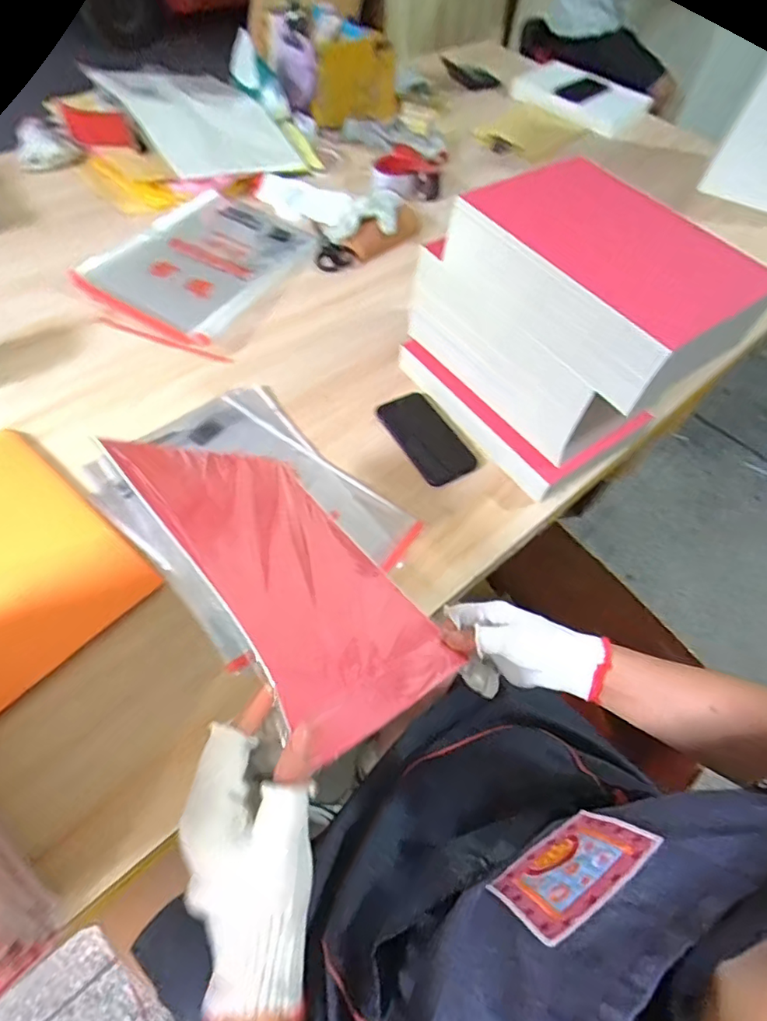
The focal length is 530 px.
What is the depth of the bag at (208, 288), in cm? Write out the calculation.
Edges: (249, 202), (141, 336)
Actual span: about 28.8 cm
Apparent span = sqrt((249 - 141)^2 + (336 - 202)^2) = 172 px
Distance from the camera = focal length * actual span / apparent span = 530 * 28.8 / 172 = 88.7 cm
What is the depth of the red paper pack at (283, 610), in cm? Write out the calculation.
Edges: (126, 441), (307, 776)
Actual span: about 32.3 cm
Apparent span = sqrt((307 - 126)^2 + (776 - 441)^2) = 381 px
Distance from the camera = focal length * actual span / apparent span = 530 * 32.3 / 381 = 44.9 cm
